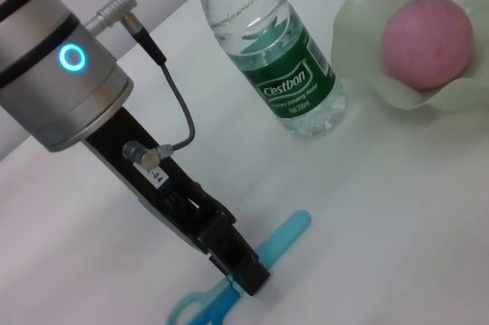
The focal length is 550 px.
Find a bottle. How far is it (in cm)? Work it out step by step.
Pixel: (272, 43)
Edges: (226, 53), (292, 6)
Apparent span = √((292 − 226)² + (53 − 6)²) = 81 px
Real span ≈ 5.8 cm
Depth = focal length × real span ÷ apparent span = 550 × 5.8 ÷ 81 = 39.4 cm
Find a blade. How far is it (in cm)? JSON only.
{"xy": [283, 232], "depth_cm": 37.8}
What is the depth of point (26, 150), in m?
0.72
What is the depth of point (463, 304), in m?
0.29
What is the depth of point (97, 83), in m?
0.27
